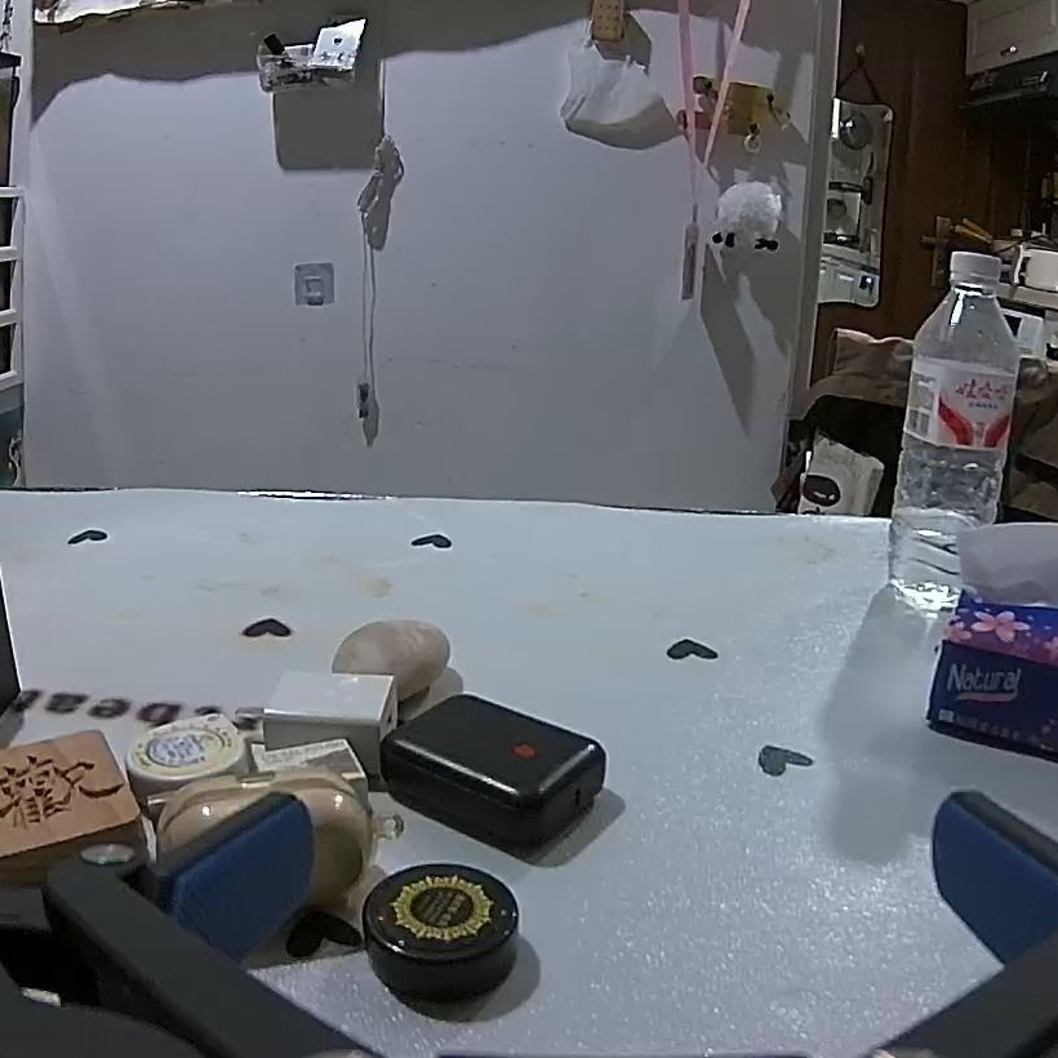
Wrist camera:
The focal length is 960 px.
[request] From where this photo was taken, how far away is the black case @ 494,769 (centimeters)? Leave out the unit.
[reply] 34.7
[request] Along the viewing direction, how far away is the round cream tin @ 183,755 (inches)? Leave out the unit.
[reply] 13.6
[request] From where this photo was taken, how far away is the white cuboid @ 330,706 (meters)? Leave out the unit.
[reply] 0.376
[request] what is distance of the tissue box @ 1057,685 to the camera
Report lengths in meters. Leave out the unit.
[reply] 0.406
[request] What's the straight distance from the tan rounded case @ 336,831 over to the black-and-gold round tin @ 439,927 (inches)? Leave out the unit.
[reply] 1.9
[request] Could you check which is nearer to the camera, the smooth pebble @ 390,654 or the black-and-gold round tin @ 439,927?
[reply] black-and-gold round tin
